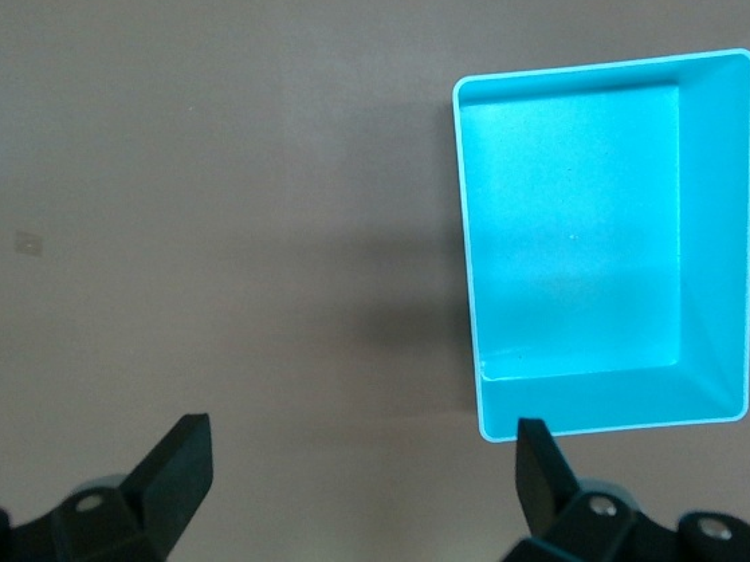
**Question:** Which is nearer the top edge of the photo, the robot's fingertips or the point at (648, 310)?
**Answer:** the point at (648, 310)

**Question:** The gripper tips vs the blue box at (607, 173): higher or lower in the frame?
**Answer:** lower

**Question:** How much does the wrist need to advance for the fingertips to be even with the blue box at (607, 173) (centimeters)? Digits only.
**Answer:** 36.7

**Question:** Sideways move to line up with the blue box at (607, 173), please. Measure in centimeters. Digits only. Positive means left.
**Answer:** -21.9

